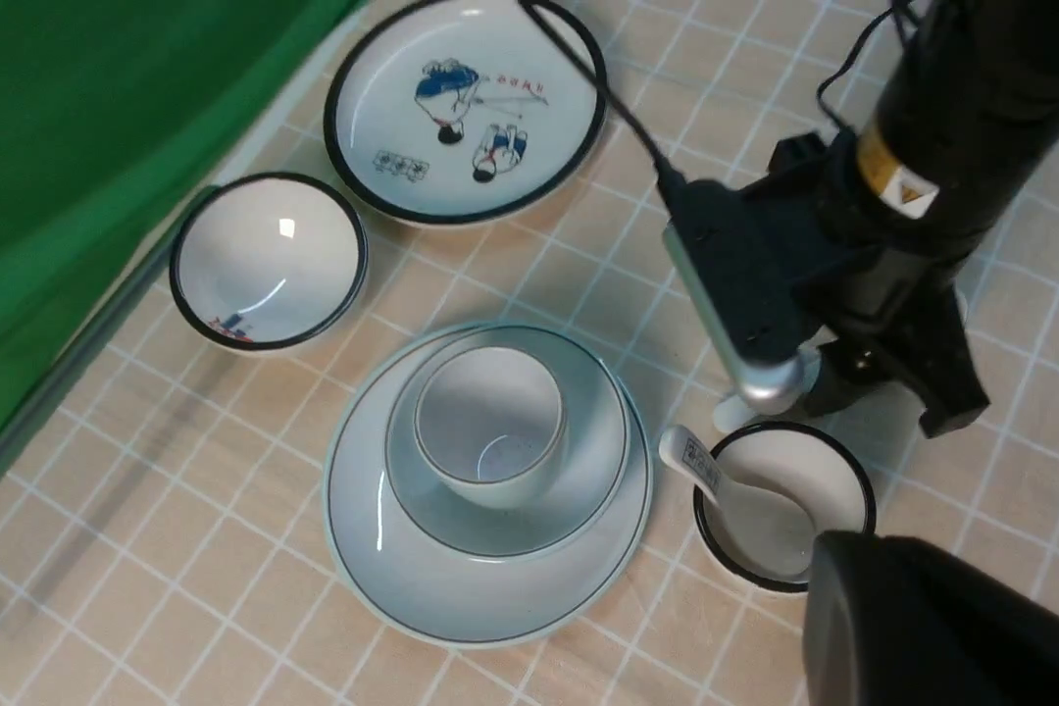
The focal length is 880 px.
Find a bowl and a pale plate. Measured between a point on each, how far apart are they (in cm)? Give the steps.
Bowl: pixel (269, 251), depth ≈ 53.8 cm
Pale plate: pixel (465, 114), depth ≈ 59.9 cm
Difference in the image plane ≈ 15.2 cm
Depth difference = 59.9 − 53.8 = 6.1 cm
Distance = √(difference in the image plane² + depth difference²) = √(15.2² + 6.1²) = 16.4 cm
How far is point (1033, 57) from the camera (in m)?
0.241
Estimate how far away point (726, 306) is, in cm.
32.6
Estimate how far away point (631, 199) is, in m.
0.561
